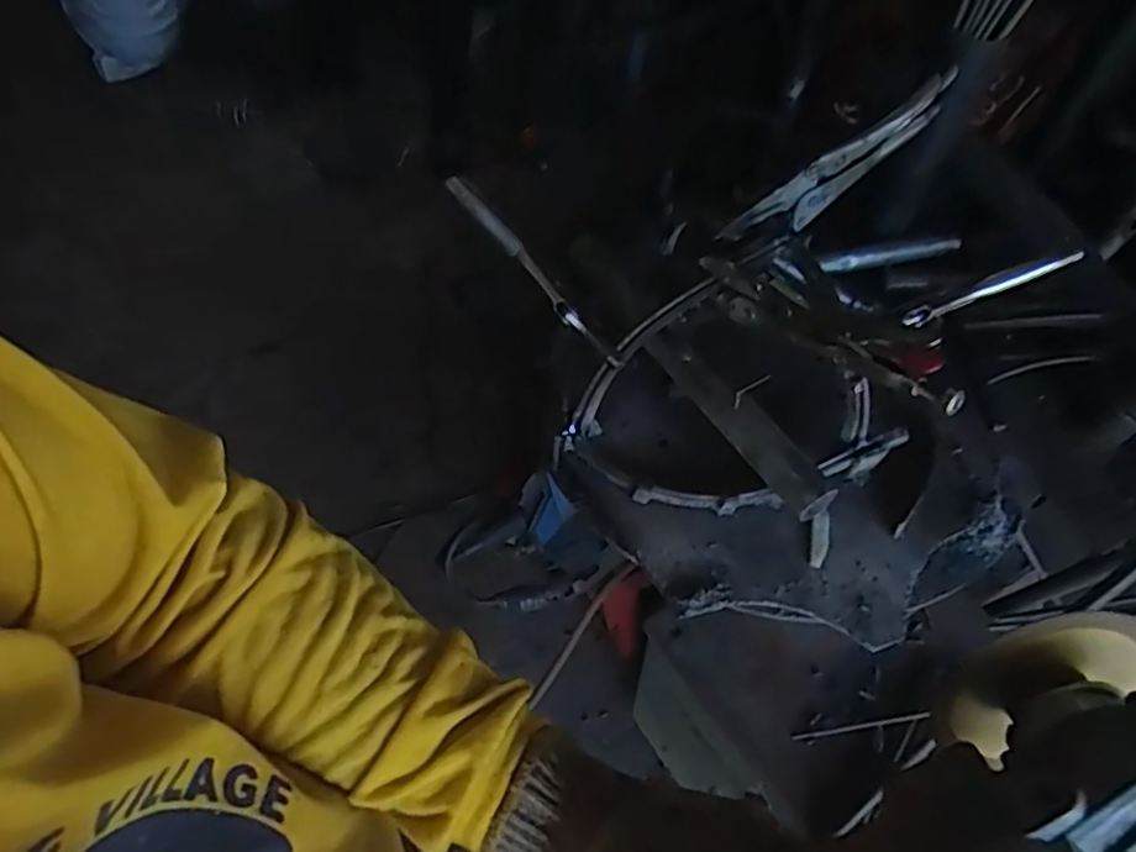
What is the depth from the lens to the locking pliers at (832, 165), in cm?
53.3
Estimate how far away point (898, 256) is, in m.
0.672
